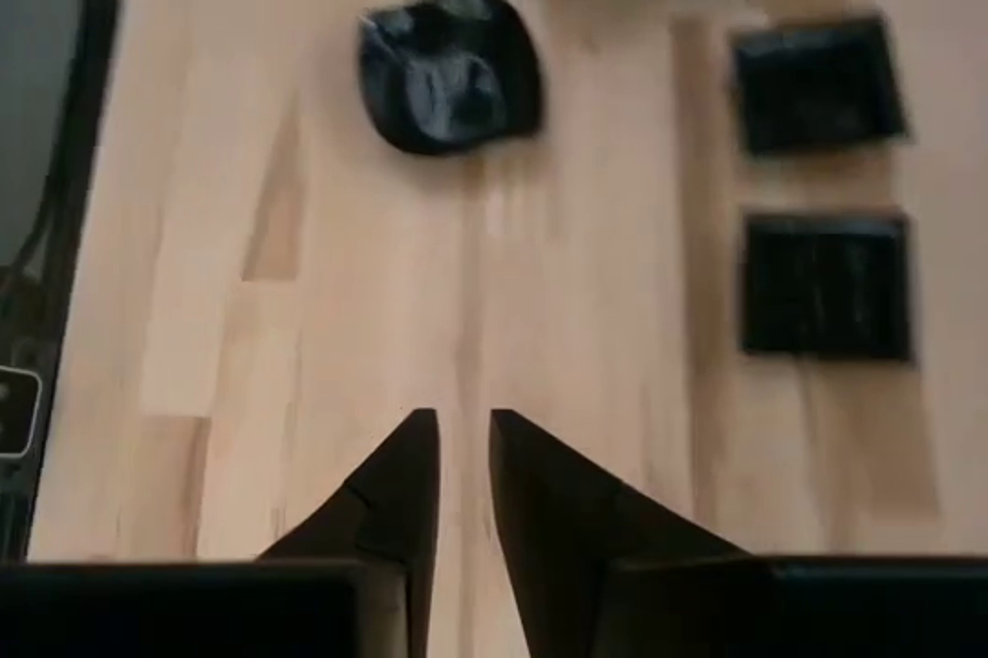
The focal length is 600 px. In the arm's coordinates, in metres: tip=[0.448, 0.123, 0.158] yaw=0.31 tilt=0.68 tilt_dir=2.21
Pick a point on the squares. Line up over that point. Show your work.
Squares: pixel (827, 282)
Going straight down, the gripper lands at: (534, 472)
Gap right in the picture ≈ 0.123 m
Gap up in the picture ≈ 0.074 m
Picture right, in the arm's axes = (cos(yaw), sin(yaw)) = (cos(0.31), sin(0.31)) = (0.952, 0.305)
Picture up, in the arm's axes = (-sin(yaw), cos(yaw)) = (-0.305, 0.952)
Move = gap right * picture right + gap up * picture up = 0.123 * (0.952, 0.305) + 0.074 * (-0.305, 0.952) = (0.095, 0.108) m
Target = tip + move = (0.448, 0.123) + (0.095, 0.108) = (0.543, 0.231) m
Distance to move = sqrt(0.095^2 + 0.108^2) = 0.144 m
Lined up to begin with (within 0.02 m)? 0.144 >= 0.02, so no
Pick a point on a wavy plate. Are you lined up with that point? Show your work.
Wavy plate: pixel (449, 79)
Going straight down, the gripper lands at: (534, 472)
Gap right in the picture ≈ -0.028 m
Gap up in the picture ≈ 0.181 m
Picture right, in the arm's axes = (cos(yaw), sin(yaw)) = (cos(0.31), sin(0.31)) = (0.952, 0.305)
Picture up, in the arm's axes = (-sin(yaw), cos(yaw)) = (-0.305, 0.952)
Move = gap right * picture right + gap up * picture up = -0.028 * (0.952, 0.305) + 0.181 * (-0.305, 0.952) = (-0.082, 0.164) m
Target = tip + move = (0.448, 0.123) + (-0.082, 0.164) = (0.366, 0.287) m
Distance to move = sqrt((-0.082)^2 + 0.164^2) = 0.183 m
Lined up (within 0.02 m)? 0.183 >= 0.02, so no
